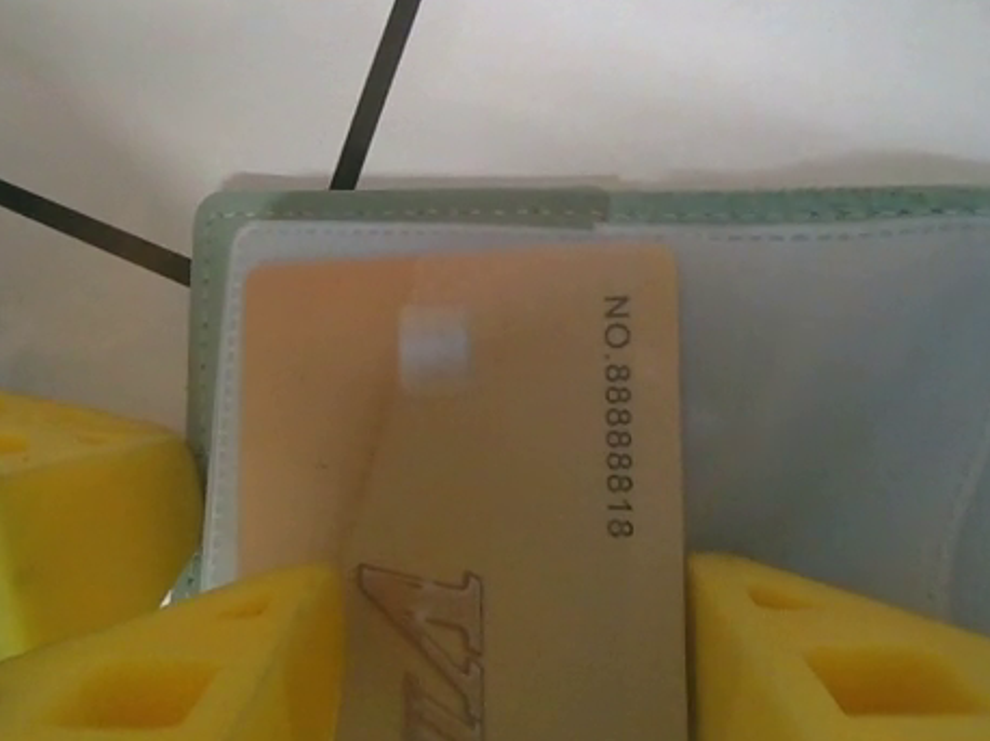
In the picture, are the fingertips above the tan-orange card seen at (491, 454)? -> no
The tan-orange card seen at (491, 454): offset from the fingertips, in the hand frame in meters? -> left by 0.002, up by 0.016, forward by 0.006
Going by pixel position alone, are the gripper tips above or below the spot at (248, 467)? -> below
